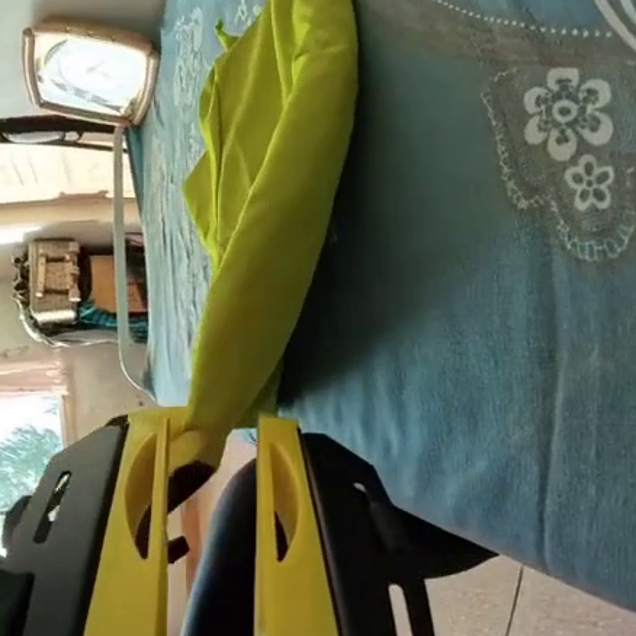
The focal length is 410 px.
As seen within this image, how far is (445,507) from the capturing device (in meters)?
0.23

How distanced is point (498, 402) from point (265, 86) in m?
0.41

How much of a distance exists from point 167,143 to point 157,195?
0.23 m

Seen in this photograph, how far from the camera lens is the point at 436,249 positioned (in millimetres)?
254

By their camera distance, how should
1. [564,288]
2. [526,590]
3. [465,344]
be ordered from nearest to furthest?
[564,288], [465,344], [526,590]

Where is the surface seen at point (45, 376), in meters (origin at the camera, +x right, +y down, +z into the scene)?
(-2.809, 0.489, 3.576)

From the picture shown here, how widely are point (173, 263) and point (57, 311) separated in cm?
248.1

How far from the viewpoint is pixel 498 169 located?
0.21m

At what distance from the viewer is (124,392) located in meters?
4.00

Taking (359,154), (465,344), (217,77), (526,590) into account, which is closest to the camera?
(465,344)

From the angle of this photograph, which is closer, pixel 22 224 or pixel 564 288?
pixel 564 288

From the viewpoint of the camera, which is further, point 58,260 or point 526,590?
point 58,260

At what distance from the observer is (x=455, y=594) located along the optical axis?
3.280 feet

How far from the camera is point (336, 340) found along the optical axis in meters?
0.34

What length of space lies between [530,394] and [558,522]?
6.1 cm

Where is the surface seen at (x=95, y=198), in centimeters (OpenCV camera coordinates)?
(-161.4, -99.9, 279.3)

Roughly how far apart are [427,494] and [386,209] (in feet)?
0.63

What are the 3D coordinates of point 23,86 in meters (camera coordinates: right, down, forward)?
(-1.105, -1.064, 1.309)

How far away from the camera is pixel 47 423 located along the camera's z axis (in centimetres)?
367.9

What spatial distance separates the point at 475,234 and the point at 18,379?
4.55m

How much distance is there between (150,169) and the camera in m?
1.44

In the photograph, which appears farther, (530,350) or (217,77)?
(217,77)

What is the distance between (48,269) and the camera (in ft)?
9.42
